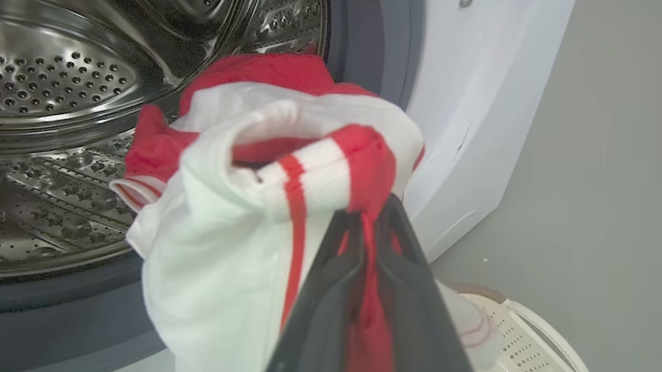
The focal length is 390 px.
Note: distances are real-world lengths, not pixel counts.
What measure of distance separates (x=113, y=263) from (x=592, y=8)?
1.003 m

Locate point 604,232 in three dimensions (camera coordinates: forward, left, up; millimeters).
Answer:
(578, -436, -74)

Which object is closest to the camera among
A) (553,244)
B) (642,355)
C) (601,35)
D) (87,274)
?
(87,274)

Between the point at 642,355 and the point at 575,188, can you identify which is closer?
the point at 642,355

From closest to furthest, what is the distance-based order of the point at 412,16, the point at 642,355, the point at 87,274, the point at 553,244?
the point at 412,16 → the point at 87,274 → the point at 642,355 → the point at 553,244

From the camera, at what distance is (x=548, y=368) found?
437 mm

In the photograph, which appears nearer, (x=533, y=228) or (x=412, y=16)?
(x=412, y=16)

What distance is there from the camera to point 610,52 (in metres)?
0.735

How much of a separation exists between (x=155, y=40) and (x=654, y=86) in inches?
33.94

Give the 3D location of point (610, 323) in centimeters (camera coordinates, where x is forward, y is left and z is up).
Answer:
(51.7, -39.9, -19.8)

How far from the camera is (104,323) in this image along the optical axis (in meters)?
0.275

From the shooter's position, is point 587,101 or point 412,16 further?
point 587,101

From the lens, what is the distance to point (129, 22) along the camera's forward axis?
525 millimetres

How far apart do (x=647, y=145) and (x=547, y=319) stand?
0.369 metres

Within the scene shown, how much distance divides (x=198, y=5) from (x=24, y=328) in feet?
1.481

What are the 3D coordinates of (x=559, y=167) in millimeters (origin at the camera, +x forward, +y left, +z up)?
(649, -402, 33)

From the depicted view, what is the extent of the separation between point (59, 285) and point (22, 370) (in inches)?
2.02

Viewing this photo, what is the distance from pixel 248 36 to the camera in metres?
0.582

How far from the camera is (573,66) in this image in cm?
74.3

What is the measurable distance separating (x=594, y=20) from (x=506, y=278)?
2.052 feet

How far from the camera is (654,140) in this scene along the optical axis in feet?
2.044

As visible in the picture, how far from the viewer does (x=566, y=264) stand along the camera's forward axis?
572 millimetres

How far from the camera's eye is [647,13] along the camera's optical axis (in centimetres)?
75.6
